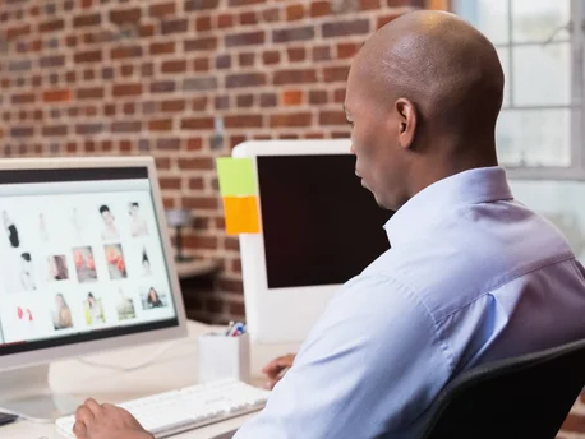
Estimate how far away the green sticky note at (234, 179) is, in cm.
209.0
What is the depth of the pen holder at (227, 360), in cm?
193.5
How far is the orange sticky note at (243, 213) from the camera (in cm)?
207.0
